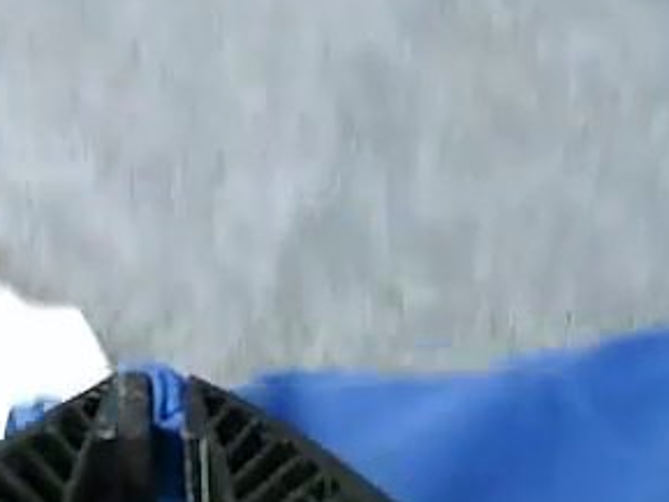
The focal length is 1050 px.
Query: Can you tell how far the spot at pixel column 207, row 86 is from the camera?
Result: 0.333m
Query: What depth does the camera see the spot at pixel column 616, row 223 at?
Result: 0.337m
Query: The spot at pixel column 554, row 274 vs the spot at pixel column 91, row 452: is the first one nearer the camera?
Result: No
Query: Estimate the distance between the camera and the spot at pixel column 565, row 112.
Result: 0.351m
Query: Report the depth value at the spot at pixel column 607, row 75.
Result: 0.358m
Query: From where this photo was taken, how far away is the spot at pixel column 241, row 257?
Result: 0.312m
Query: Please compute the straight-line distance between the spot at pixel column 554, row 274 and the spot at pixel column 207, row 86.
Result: 0.122m
